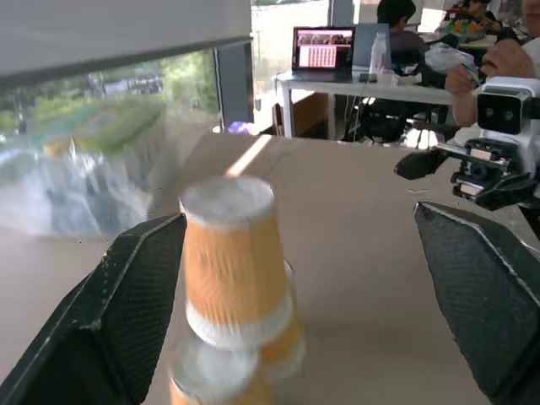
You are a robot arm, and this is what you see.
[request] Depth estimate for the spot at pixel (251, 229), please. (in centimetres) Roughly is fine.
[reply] Approximately 18 cm.
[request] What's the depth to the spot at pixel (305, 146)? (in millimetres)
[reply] Approximately 705 mm.
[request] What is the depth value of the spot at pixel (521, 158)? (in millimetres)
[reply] Approximately 288 mm.
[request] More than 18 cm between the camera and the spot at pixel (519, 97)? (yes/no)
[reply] Yes.
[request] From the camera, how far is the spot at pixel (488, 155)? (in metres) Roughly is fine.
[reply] Approximately 0.30 m.
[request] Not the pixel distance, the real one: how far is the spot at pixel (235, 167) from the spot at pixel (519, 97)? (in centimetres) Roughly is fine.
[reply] Approximately 45 cm.
